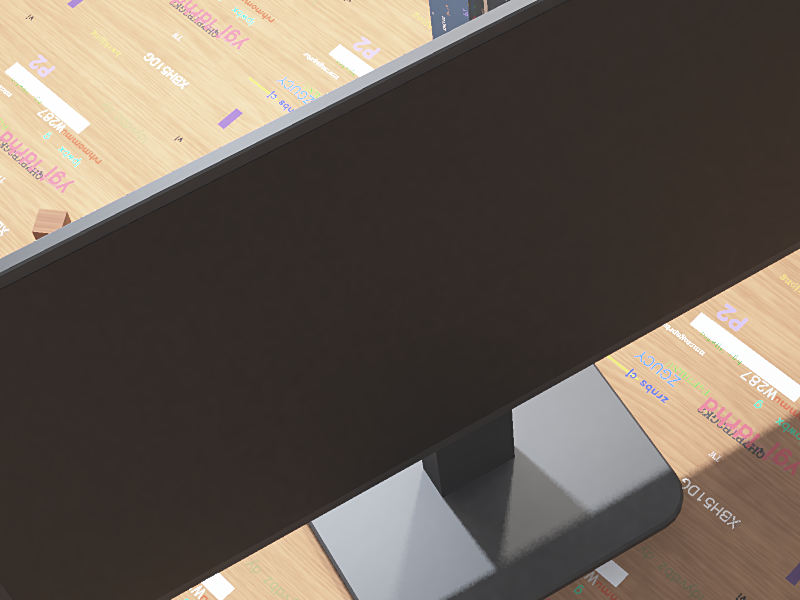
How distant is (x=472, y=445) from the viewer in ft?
3.699

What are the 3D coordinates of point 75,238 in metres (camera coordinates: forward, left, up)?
(0.746, 0.135, 0.025)

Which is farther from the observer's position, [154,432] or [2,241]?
[2,241]

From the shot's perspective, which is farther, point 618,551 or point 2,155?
point 2,155

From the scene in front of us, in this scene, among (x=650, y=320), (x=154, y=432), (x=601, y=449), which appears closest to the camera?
(x=154, y=432)

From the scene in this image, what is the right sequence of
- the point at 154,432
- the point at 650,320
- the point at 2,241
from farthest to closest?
the point at 2,241 → the point at 650,320 → the point at 154,432

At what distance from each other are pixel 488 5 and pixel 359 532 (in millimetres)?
416

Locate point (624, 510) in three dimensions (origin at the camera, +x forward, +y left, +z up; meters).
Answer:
(1.150, -0.144, -0.135)

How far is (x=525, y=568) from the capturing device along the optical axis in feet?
3.725

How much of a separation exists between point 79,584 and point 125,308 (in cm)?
23.5

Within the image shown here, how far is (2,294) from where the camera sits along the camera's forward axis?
0.748 meters

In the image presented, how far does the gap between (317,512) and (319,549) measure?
0.356 ft

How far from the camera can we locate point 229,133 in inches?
52.86

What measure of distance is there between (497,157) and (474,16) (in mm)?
472

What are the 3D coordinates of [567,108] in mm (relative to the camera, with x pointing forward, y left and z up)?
(867, -81, 92)

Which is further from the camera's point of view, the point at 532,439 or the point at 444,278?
the point at 532,439

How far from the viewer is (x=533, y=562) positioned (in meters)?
1.137

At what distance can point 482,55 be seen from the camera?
797mm

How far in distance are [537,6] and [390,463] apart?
0.358m

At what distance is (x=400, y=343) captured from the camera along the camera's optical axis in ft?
3.141

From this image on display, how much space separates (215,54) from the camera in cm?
138.3

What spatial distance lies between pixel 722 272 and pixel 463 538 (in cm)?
23.6

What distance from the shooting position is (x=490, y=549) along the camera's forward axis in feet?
3.753
